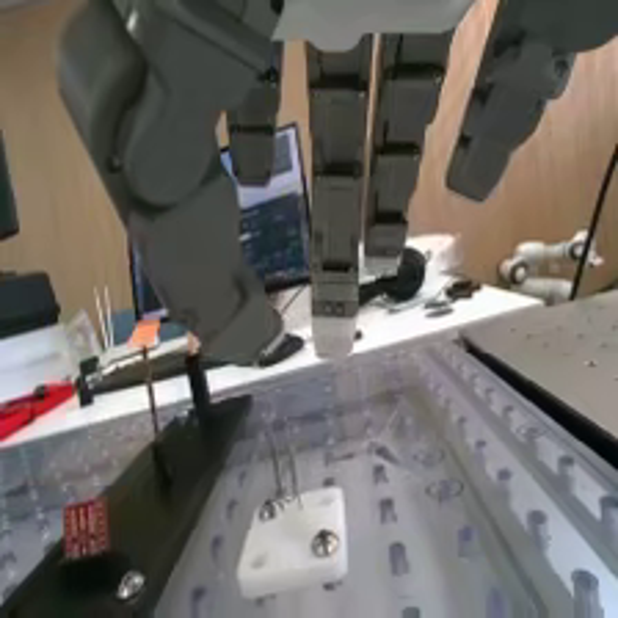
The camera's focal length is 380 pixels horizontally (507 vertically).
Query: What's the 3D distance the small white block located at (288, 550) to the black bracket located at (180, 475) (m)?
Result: approximately 0.099 m
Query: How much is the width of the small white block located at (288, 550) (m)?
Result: approximately 0.040 m
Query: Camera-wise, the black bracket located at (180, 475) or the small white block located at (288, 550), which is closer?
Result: the small white block
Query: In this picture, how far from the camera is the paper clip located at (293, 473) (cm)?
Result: approximately 20.2 cm
